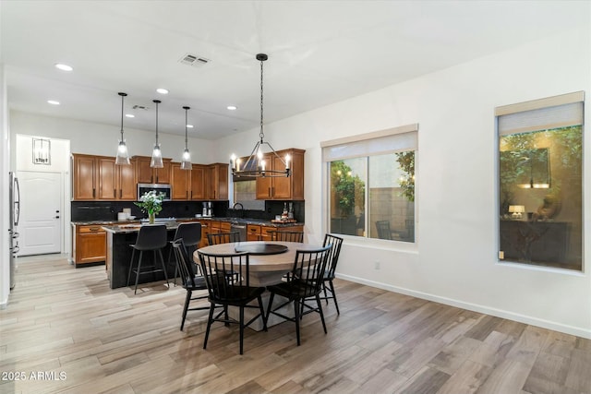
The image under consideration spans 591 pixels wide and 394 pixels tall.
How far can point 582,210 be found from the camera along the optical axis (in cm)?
305

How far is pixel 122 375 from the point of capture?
233 centimetres

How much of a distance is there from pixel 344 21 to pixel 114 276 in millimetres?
4574

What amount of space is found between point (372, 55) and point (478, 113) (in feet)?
4.65

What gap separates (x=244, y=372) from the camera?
93.4 inches

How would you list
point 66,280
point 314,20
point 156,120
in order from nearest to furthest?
1. point 314,20
2. point 66,280
3. point 156,120

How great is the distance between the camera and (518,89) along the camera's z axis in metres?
3.34

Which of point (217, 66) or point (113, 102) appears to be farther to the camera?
point (113, 102)

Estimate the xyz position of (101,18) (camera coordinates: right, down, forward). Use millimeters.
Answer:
(-1758, -1612, 2777)

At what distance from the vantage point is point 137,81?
4.25 meters

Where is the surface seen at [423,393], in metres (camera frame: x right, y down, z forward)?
(0.89, 1.37, 2.13)

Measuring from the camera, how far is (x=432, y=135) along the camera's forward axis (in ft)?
13.1

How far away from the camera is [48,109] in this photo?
5.60m

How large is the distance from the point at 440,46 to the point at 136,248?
469 centimetres

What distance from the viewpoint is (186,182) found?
25.3 ft

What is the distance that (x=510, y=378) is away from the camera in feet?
7.59

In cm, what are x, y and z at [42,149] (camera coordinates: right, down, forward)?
(-596, -113, 722)

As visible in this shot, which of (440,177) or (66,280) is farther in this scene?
(66,280)

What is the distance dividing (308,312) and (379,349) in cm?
80

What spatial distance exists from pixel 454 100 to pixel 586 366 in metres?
2.91

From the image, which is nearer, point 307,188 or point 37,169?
point 307,188

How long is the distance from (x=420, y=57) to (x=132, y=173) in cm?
614

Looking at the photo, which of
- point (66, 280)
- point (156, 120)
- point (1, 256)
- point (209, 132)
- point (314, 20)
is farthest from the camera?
point (209, 132)
